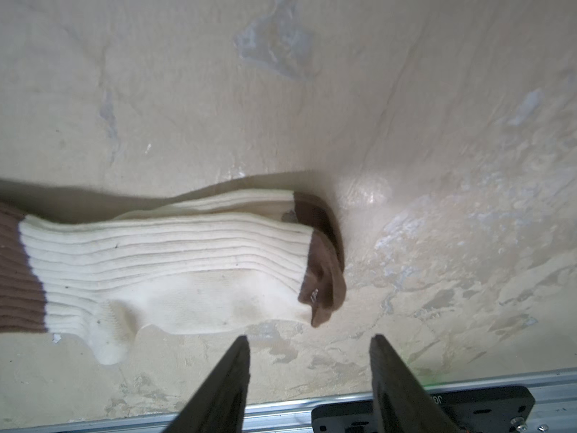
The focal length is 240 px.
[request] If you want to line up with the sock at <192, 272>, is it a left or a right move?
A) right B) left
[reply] B
